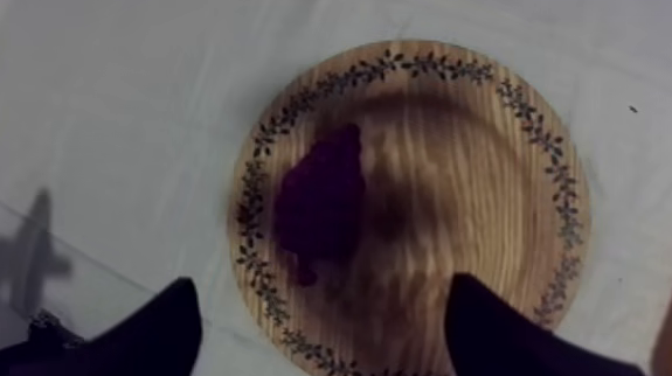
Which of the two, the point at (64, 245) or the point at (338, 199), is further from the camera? The point at (64, 245).
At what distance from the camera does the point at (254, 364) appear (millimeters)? 391 mm.
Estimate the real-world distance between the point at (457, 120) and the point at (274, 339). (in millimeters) 243 mm.
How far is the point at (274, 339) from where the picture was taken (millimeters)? 380 mm.
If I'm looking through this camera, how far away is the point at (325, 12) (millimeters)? 387 mm.
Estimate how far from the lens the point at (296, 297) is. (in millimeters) 381 mm.
